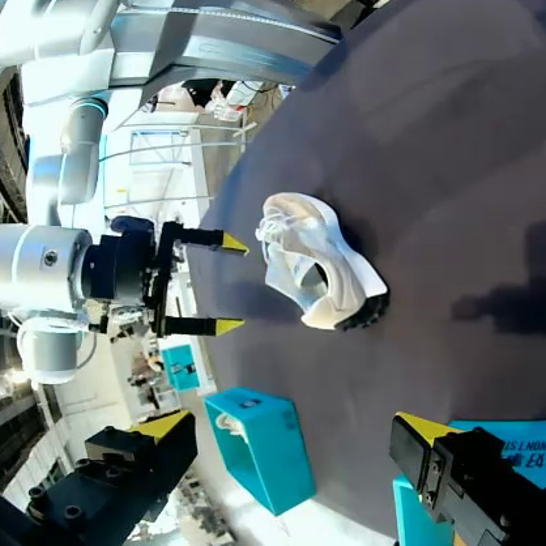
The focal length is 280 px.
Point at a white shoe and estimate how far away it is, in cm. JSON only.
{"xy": [315, 280], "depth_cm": 43.3}
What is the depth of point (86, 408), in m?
5.442
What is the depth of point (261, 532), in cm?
419.0
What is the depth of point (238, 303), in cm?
81.1
